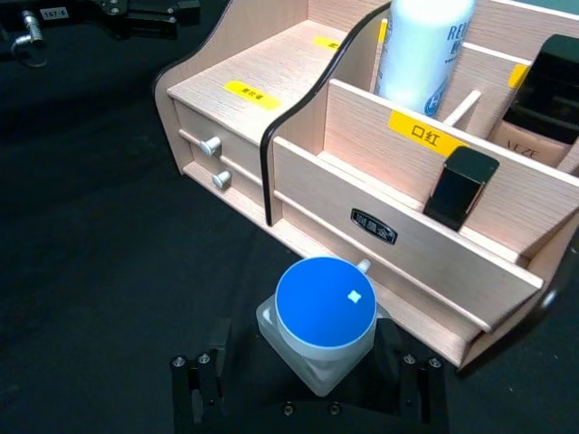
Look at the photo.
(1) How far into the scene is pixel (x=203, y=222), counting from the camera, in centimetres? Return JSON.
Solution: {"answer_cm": 29.3}
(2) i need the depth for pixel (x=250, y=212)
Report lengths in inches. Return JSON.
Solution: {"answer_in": 11.6}
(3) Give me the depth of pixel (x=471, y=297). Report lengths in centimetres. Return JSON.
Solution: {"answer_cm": 18.4}
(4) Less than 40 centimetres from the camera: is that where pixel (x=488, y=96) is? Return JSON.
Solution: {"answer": true}
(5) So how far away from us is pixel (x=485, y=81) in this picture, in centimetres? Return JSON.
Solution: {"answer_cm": 22.7}
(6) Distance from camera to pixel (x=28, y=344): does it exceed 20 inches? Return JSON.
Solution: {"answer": false}
